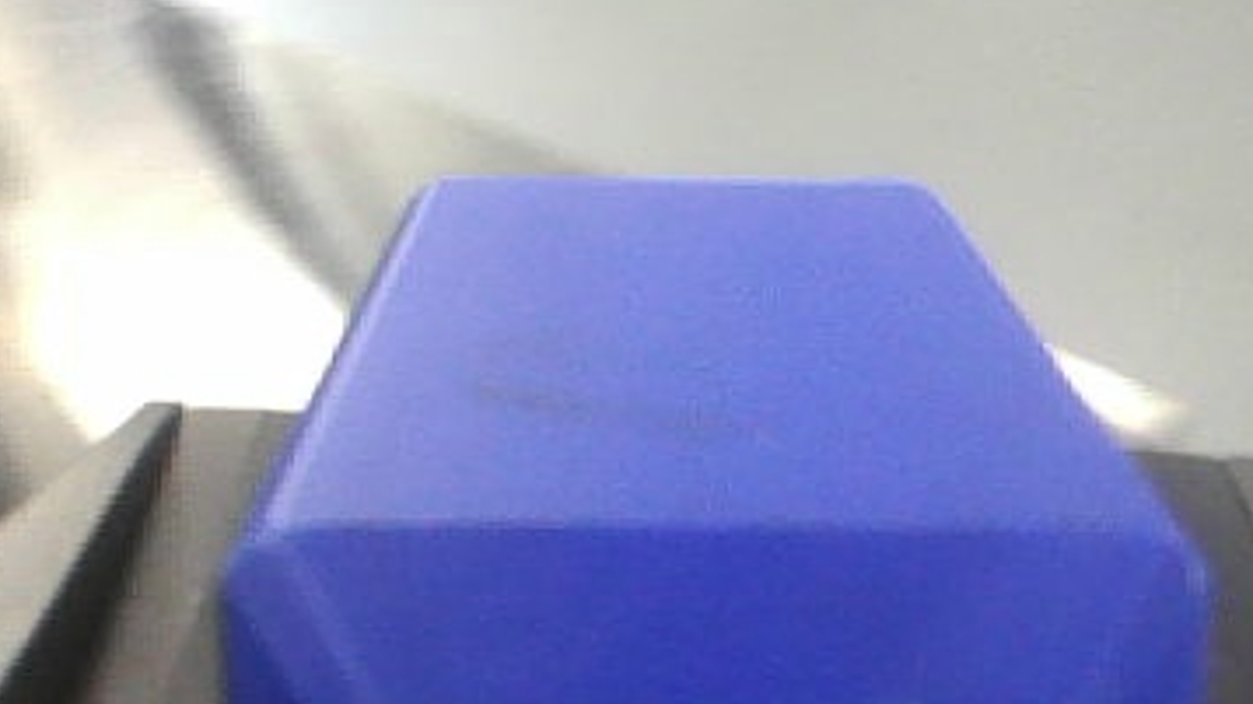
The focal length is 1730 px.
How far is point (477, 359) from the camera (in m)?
0.094
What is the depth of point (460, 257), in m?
0.108
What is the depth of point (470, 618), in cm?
7.4
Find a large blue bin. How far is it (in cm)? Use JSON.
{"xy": [715, 642], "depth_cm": 7.3}
